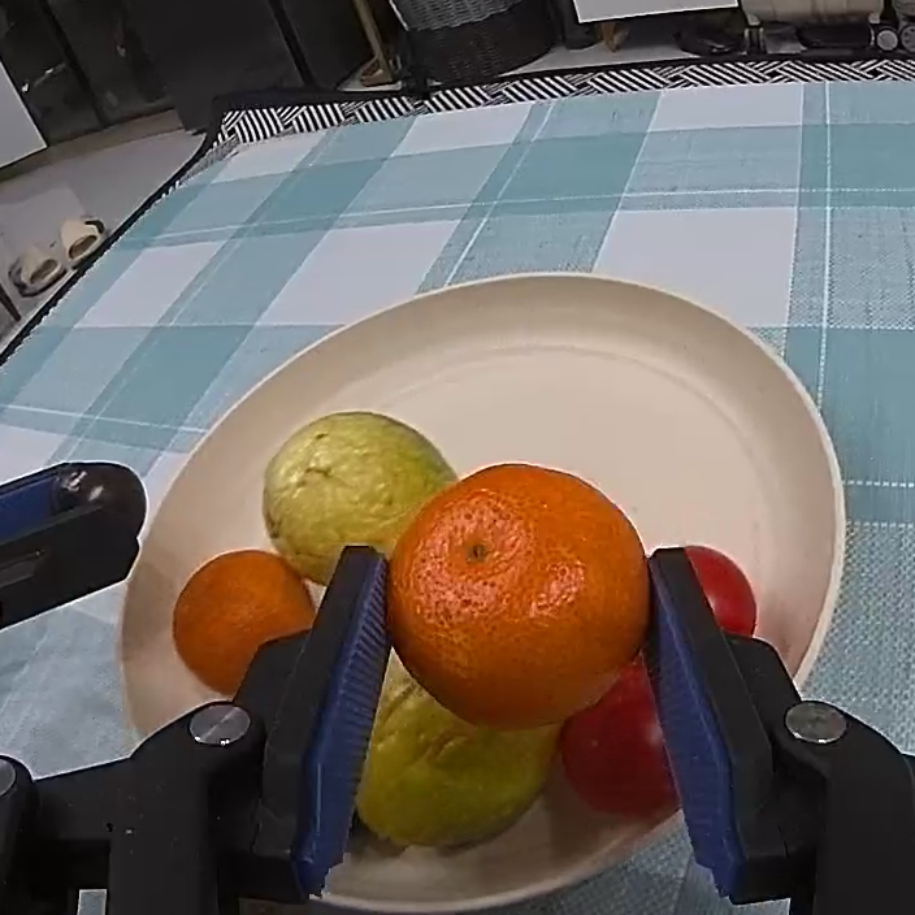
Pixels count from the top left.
How far does the plate at pixel (x=608, y=380) lie from the point of view of this shot?
9.6 inches.

The orange at pixel (x=515, y=573) — how wide is it in reality?
1.5 inches.

Estimate how far from the lens the red fruit at pixel (x=616, y=767) is.
5.3 inches.

